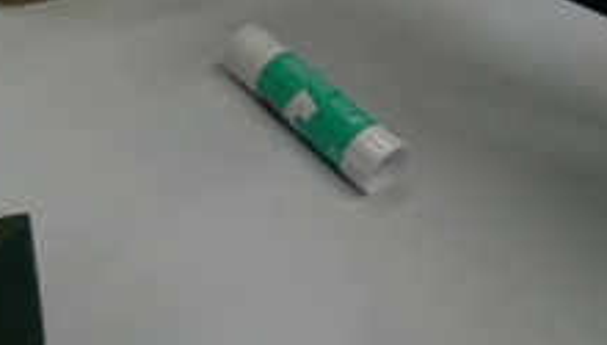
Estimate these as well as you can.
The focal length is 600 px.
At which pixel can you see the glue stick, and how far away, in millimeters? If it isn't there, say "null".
<318, 111>, 249 mm
